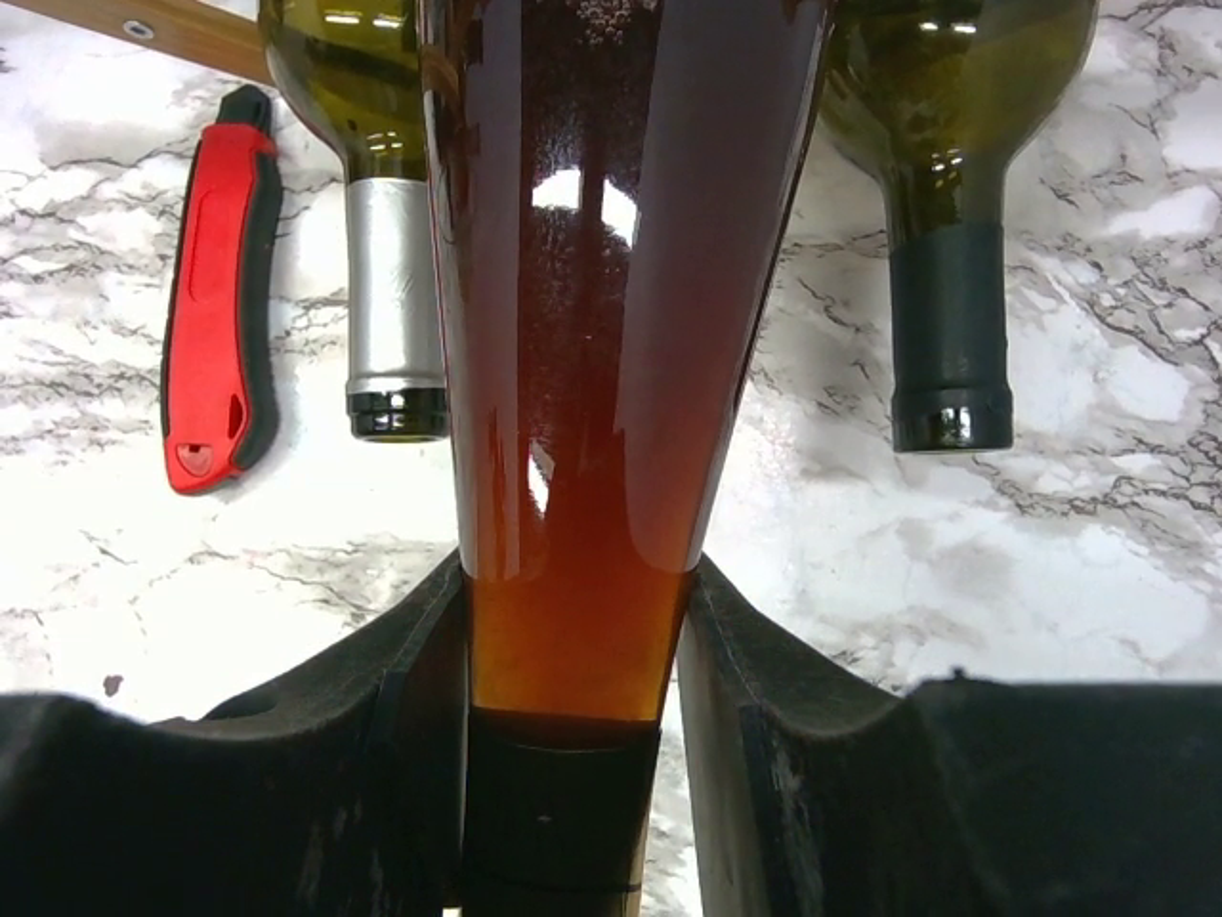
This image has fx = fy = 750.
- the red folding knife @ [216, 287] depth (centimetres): 27.7
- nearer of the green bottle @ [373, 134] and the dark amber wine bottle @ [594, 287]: dark amber wine bottle
